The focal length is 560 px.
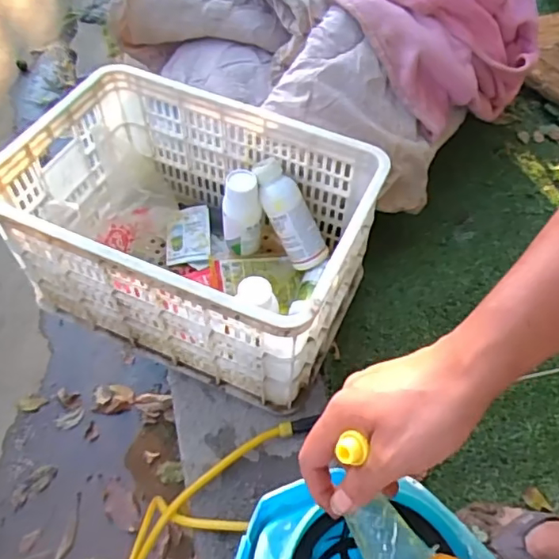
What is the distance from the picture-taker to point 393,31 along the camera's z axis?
0.979m

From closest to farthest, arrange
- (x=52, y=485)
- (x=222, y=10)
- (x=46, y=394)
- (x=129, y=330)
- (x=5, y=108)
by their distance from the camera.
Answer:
(x=129, y=330)
(x=222, y=10)
(x=52, y=485)
(x=46, y=394)
(x=5, y=108)

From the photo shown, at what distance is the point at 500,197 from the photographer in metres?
1.245

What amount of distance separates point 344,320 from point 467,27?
606 mm

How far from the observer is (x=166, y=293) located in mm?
778

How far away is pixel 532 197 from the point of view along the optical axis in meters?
1.267

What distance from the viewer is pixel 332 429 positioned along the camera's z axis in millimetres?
348

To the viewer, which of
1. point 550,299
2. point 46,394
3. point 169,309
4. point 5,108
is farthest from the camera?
point 5,108

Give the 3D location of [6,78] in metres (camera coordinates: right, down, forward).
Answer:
(-1.006, -0.743, 2.107)

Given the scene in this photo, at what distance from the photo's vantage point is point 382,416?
0.324m

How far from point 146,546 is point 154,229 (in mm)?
535

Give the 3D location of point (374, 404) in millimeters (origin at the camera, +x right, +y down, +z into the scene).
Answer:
(56, 73, 329)

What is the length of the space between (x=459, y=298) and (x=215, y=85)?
0.628 meters

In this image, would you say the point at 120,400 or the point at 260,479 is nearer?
the point at 260,479

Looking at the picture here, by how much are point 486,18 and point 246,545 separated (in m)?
1.052

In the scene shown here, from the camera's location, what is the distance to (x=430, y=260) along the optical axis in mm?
1139

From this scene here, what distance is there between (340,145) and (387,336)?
360 mm

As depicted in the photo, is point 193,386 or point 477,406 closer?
point 477,406

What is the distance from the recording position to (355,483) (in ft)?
1.113

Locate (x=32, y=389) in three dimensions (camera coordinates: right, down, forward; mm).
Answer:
(-603, 269, 1414)

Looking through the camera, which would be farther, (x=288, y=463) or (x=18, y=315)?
(x=18, y=315)

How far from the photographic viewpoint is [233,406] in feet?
3.035

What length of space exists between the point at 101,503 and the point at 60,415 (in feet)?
0.793
